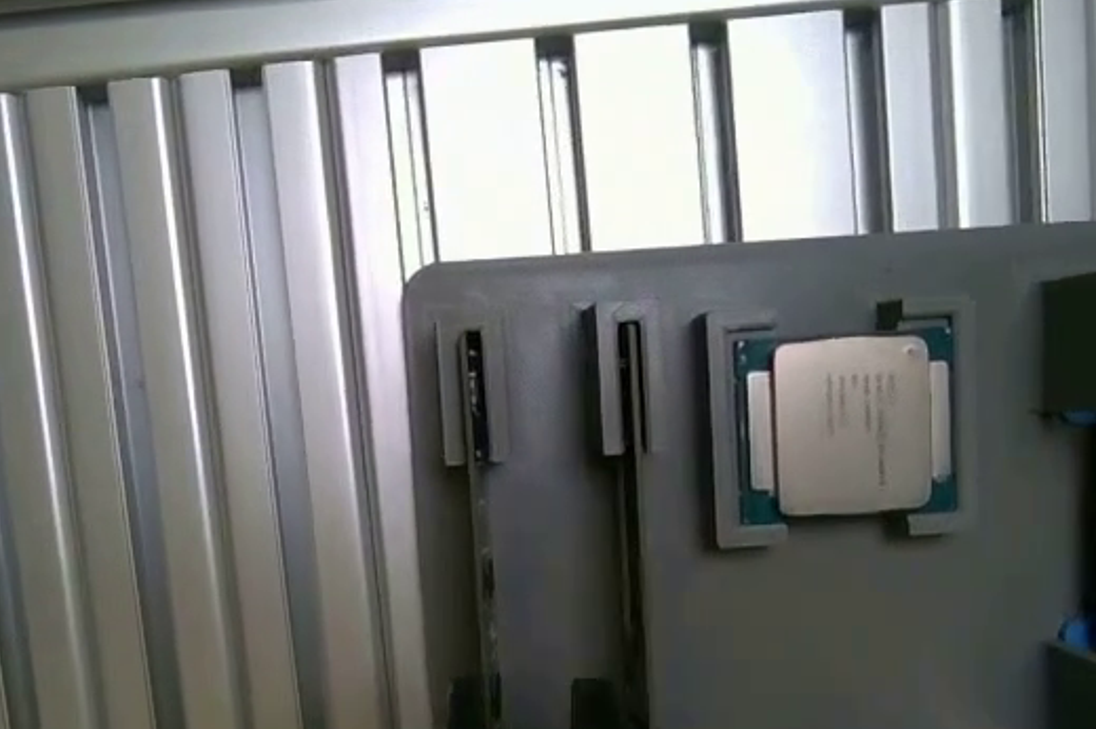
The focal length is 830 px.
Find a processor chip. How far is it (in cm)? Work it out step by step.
Position in the image: (850, 395)
Edge pixels: (848, 337), (857, 512)
Size in pixels = sqrt((857 - 848)**2 + (512 - 337)**2) = 175 px
Actual size ~ 4.2 cm
Distance from the camera = focal length * actual size / size in pixels = 830 * 4.2 / 175 = 19.9 cm
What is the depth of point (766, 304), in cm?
20.8
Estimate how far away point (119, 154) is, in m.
0.22
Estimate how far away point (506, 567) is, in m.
0.21
